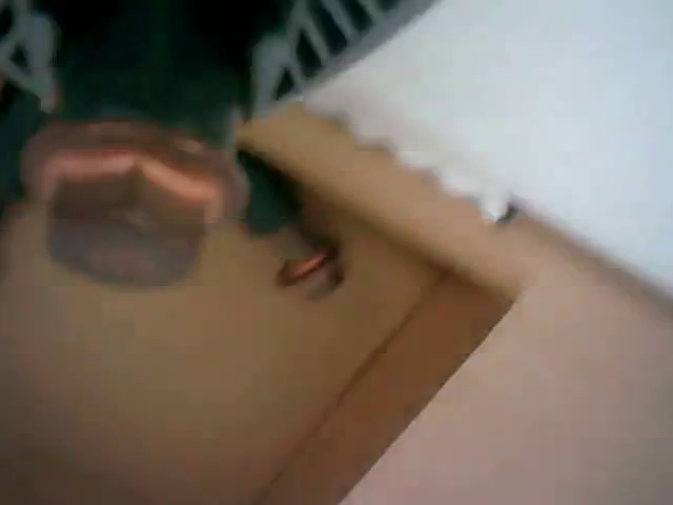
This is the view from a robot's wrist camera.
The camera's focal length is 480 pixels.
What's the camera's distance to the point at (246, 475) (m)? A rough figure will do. 0.26 m.
